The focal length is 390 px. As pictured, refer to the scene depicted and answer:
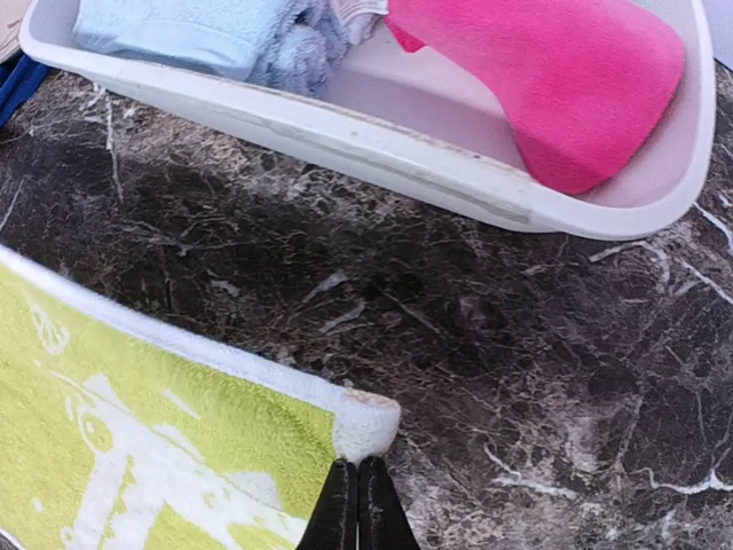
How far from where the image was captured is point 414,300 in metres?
0.177

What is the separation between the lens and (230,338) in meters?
0.178

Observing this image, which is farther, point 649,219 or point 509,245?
point 509,245

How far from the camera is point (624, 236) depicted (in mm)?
99

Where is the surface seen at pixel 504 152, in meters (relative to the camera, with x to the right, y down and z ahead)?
(0.075, -0.062, 0.182)

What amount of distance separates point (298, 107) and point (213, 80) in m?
0.032

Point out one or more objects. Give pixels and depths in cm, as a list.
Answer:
- hot pink towel (550, 69): 13.9 cm

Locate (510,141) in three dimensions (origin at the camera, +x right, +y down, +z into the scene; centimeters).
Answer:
(7.9, -6.9, 18.4)

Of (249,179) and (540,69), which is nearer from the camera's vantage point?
(540,69)

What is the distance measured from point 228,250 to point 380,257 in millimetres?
74

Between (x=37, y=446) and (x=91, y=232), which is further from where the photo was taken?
(x=91, y=232)

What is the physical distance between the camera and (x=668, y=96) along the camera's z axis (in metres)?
0.120

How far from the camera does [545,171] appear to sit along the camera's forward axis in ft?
0.558

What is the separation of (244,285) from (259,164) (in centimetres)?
6.3

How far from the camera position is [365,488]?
0.078 meters

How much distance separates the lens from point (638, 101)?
0.413 feet

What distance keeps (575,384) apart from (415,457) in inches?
3.35

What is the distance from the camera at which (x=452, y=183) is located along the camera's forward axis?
0.335ft
